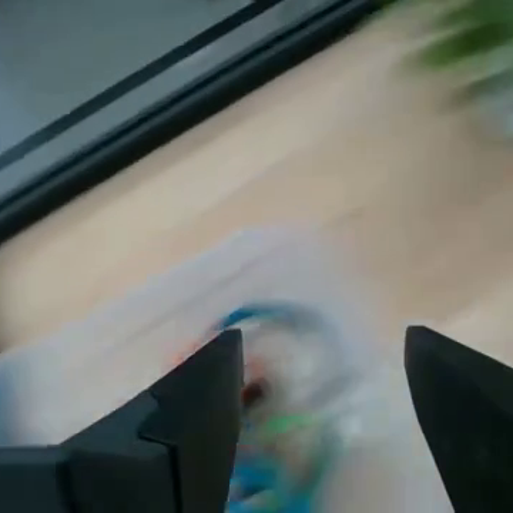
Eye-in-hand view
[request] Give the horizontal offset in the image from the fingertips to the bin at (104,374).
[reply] Left 11.5 cm.
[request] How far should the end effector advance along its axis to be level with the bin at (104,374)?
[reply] Approx. 13.9 cm.
